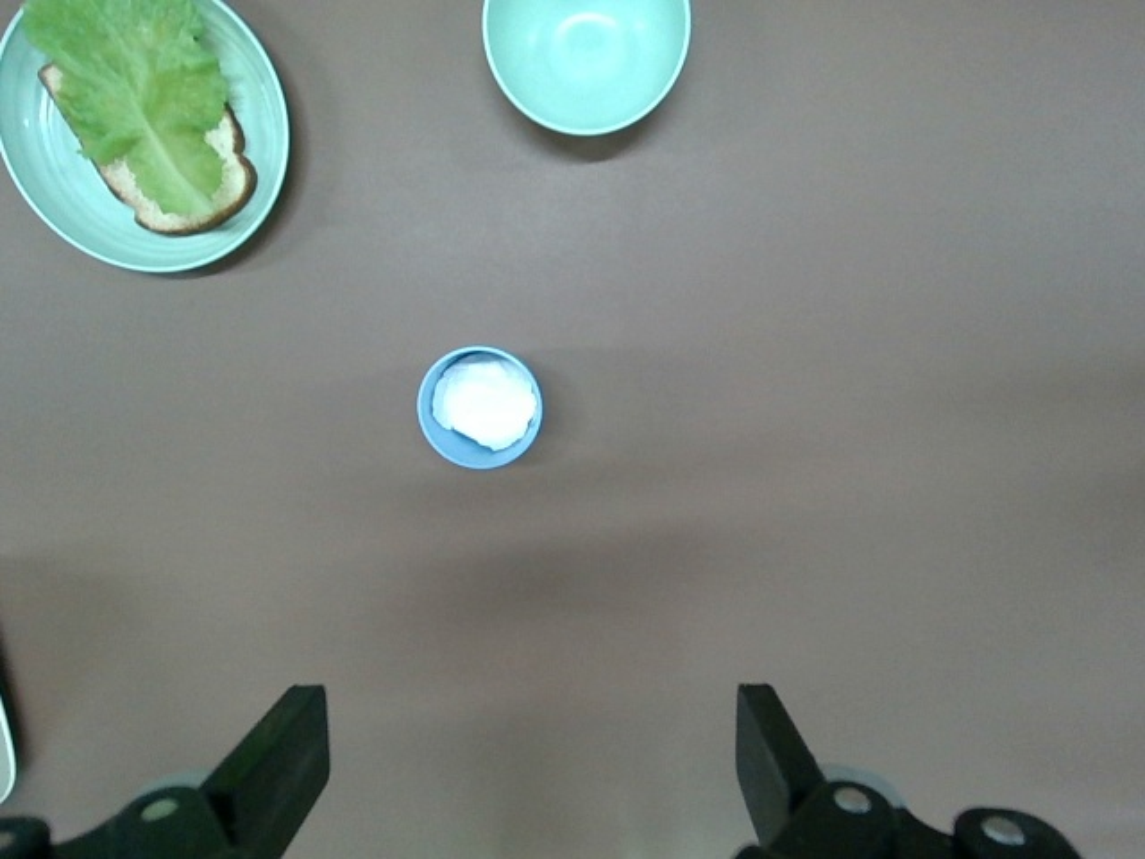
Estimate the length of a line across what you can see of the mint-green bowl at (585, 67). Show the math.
True size ≈ 12.4 cm
Edges: (491, 68), (680, 68)
Apparent size = 680 - 491 = 189 px
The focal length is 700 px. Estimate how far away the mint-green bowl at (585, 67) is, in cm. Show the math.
Depth = focal length × true size / apparent size = 700 × 12.4 / 189 = 45.9 cm
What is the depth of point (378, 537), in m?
0.555
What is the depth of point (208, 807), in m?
0.105
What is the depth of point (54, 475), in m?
0.538
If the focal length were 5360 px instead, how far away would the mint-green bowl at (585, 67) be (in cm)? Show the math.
Depth = focal length × true size / apparent size = 5360 × 12.4 / 189 = 351.7 cm
